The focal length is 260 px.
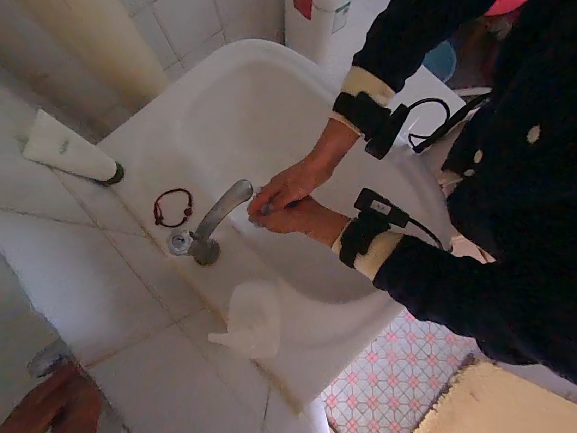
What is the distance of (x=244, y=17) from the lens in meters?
0.721

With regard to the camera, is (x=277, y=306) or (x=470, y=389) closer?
(x=277, y=306)

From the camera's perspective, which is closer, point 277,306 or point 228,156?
point 277,306

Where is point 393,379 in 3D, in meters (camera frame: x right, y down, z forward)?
(0.436, 0.678, 1.093)

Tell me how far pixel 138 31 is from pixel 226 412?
773mm

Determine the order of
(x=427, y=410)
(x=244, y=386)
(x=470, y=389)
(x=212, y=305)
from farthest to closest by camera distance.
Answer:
(x=427, y=410)
(x=470, y=389)
(x=212, y=305)
(x=244, y=386)

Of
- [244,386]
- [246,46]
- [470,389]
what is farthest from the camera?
[470,389]

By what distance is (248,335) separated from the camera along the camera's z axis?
0.410 metres

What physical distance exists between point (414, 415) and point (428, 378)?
152mm

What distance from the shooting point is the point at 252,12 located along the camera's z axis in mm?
719

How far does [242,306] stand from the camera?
0.423 m

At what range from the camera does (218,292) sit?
42.3 centimetres

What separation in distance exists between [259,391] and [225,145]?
1.423ft

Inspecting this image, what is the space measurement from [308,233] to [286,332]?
0.168 m

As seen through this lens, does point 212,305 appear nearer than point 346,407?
Yes

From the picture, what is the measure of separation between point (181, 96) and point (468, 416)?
1267 millimetres

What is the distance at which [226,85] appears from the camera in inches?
19.58

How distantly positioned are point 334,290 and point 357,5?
26.07 inches

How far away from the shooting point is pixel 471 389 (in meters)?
0.931

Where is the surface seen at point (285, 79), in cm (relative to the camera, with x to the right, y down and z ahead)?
(-0.5, -25.6, 49.0)

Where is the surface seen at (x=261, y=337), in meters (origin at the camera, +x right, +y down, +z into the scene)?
(-0.042, 0.189, 0.411)

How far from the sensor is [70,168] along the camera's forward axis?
0.376 m

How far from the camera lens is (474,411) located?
87.0 cm
